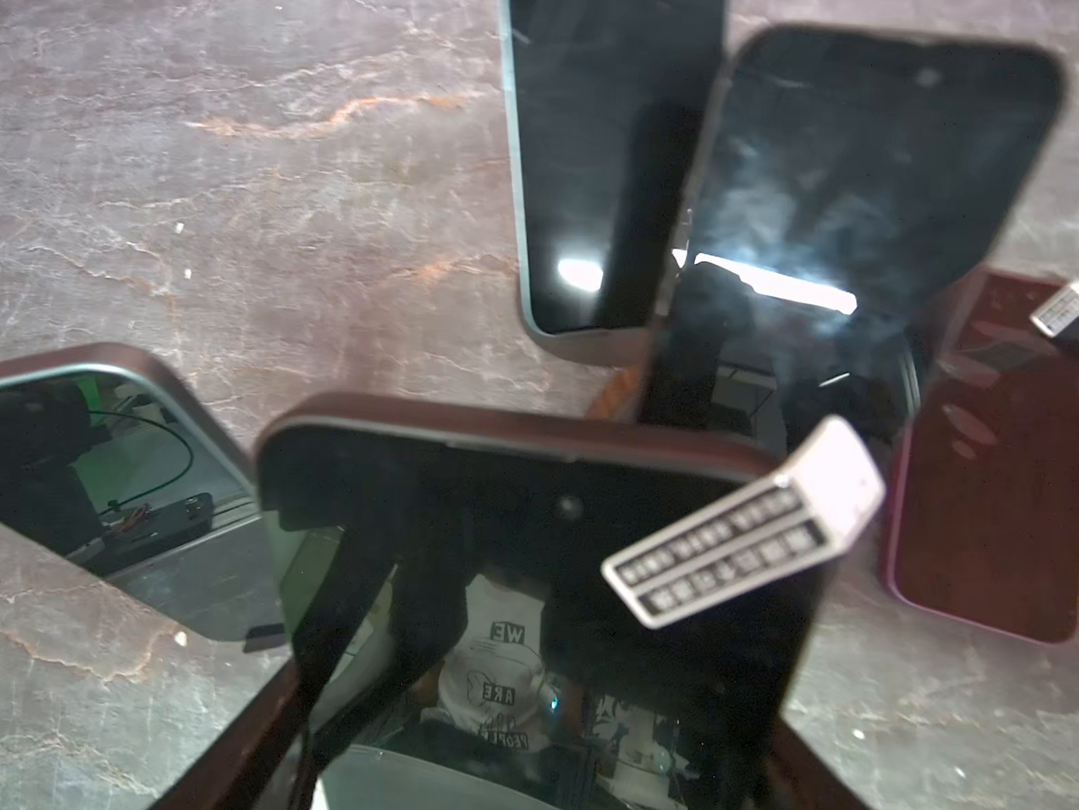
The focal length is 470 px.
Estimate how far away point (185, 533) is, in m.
0.142
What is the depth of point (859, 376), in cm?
12.5
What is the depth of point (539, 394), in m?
0.233
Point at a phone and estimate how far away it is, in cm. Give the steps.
Pixel: (989, 480)
Endpoints: (975, 623), (1014, 274)
Apparent size = √((1014 - 975)² + (623 - 274)²) = 351 px
Real size ≈ 14.6 cm
Distance = focal length × real size / apparent size = 470 × 14.6 / 351 = 19.5 cm
